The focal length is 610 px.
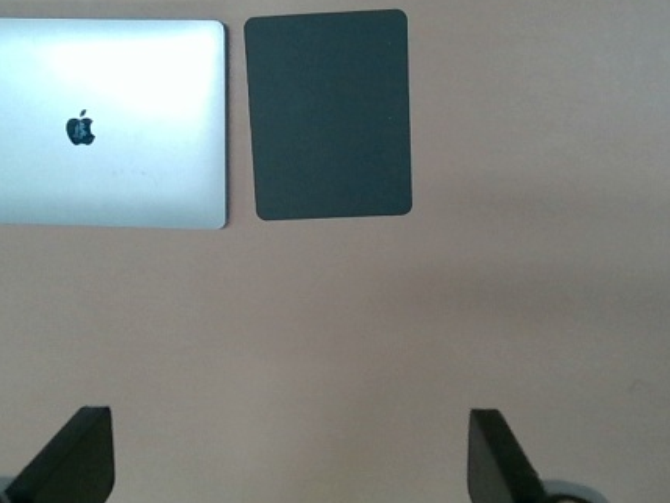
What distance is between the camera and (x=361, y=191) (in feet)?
2.071

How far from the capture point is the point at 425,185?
2.066 ft

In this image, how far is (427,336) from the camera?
669 mm

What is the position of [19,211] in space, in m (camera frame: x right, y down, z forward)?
(-0.336, -0.043, 0.637)

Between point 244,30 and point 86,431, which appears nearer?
point 86,431

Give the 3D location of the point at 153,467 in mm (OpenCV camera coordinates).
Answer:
(-209, 248, 709)

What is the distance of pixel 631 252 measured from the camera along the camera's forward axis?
64.5cm

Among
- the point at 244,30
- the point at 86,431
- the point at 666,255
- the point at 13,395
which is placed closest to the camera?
the point at 86,431

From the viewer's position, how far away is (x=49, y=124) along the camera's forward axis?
611 mm

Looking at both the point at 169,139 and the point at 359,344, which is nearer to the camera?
the point at 169,139

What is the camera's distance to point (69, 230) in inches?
25.37

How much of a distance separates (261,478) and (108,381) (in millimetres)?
206

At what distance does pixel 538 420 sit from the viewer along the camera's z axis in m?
0.691

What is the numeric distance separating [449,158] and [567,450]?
360 millimetres

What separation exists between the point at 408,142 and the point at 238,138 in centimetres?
17.6

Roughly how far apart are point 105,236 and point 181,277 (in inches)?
3.63

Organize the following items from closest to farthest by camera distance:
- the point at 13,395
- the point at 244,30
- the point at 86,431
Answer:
1. the point at 86,431
2. the point at 244,30
3. the point at 13,395

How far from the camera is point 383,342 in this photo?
0.671 metres

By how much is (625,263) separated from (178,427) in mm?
524

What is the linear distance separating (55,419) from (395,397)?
38.8 centimetres

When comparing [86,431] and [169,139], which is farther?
[169,139]

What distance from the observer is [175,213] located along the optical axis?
0.634 m

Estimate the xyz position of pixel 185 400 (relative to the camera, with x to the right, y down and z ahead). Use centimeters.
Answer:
(-16.9, 16.7, 68.9)
